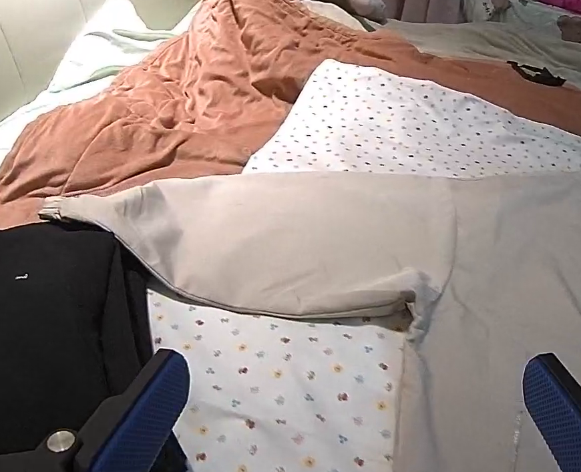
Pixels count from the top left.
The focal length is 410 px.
Distance of pixel (529, 67) from the lens (centimetres)? Roughly is fine. Spell it out. seventy-five centimetres
Distance of pixel (103, 429) from the lens (centimetres)? Roughly is fine. Spell it out. seven centimetres
Distance of pixel (256, 29) from the lens (centimetres)? Roughly is fine. Spell it out. seventy-three centimetres
Distance of pixel (79, 191) from the lens (centimetres)? Roughly is fine. Spell it out. fifty-three centimetres
